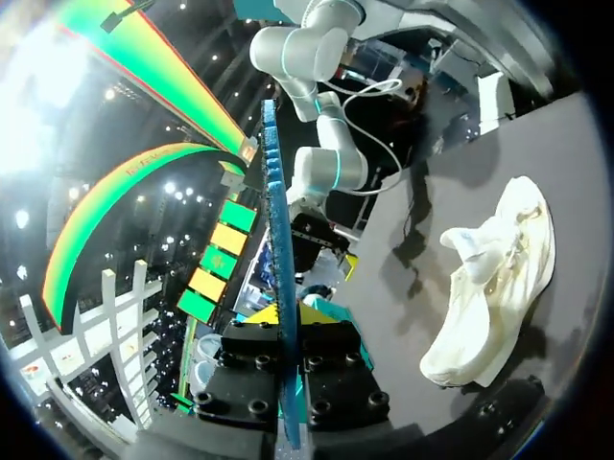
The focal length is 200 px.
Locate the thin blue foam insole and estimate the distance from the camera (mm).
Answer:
(277,231), 80 mm

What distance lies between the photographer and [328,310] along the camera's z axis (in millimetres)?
664

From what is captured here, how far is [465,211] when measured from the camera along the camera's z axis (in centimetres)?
31.0

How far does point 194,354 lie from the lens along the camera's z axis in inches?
227.34

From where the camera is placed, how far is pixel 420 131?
2202mm

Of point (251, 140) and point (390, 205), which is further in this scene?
point (251, 140)

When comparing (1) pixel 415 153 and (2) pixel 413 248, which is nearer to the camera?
(2) pixel 413 248

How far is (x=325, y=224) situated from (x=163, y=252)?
644.1 cm

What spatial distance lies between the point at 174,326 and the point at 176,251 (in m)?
3.18

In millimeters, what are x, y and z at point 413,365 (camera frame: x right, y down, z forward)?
(213, 256, 272)

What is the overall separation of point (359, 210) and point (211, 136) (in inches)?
161.41

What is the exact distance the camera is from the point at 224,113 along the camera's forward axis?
4299mm

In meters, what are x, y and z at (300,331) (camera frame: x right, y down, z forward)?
(0.000, 0.043, 0.079)

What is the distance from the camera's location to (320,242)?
0.34 meters

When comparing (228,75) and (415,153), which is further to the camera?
(228,75)

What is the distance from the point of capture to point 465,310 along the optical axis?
6.63 inches

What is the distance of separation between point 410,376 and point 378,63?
20.052ft

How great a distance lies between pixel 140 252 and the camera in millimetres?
4251
